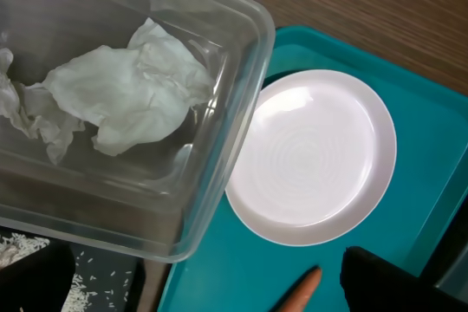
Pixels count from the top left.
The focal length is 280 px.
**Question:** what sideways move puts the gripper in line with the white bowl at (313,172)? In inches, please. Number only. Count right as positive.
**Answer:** 4.5

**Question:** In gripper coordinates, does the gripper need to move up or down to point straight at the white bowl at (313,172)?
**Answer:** down

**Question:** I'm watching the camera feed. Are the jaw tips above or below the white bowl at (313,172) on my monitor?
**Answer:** below

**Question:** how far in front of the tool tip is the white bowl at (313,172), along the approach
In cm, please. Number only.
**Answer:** 20.0

